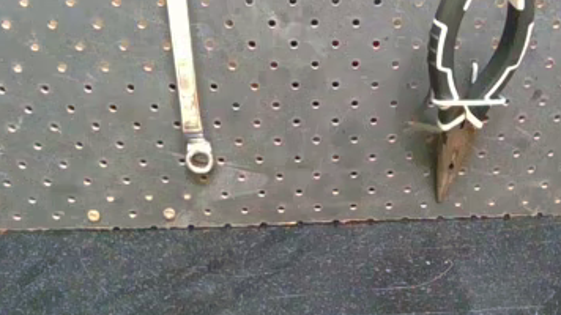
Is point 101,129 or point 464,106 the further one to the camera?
point 101,129

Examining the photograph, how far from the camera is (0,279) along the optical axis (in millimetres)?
345

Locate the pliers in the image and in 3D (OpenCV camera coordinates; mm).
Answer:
[445, 52], at (92, -59, 278)

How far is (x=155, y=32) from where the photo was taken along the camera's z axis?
0.326 m

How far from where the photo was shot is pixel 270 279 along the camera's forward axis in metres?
0.329

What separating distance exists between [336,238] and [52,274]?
0.608 ft

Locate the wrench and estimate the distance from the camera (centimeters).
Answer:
[180,25], 31.9 centimeters

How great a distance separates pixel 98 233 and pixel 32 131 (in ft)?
0.269

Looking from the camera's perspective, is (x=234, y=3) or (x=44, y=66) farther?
(x=44, y=66)

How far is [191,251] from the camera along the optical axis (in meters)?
0.358

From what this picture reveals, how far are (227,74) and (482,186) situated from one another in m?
0.197

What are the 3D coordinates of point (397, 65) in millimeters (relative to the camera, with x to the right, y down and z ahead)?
(77, -60, 327)

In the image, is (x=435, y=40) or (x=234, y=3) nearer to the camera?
(x=435, y=40)

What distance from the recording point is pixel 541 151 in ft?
1.135

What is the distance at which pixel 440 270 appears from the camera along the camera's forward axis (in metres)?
0.324

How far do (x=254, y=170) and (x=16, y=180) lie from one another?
160mm

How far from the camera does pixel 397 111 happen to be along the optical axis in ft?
1.113

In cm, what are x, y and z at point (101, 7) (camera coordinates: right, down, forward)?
(-10.5, -8.9, 32.2)

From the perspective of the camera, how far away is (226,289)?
1.065 feet
